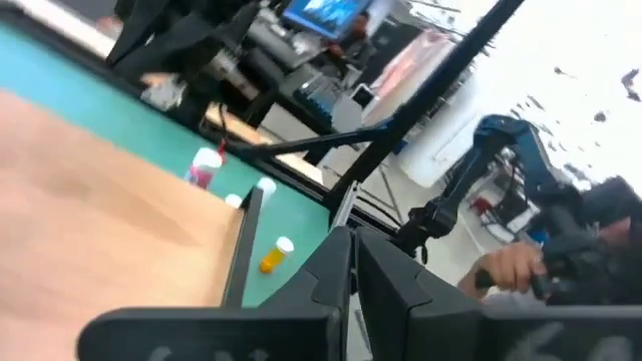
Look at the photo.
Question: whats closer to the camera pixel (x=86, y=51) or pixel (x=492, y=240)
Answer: pixel (x=86, y=51)

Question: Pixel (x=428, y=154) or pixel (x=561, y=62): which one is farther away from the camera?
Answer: pixel (x=428, y=154)

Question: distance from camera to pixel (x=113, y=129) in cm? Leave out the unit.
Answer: 51

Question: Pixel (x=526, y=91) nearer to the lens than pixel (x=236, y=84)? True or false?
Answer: False.

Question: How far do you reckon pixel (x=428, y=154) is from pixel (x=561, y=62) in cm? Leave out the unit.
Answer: 166

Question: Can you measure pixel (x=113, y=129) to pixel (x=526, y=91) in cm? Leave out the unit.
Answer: 384

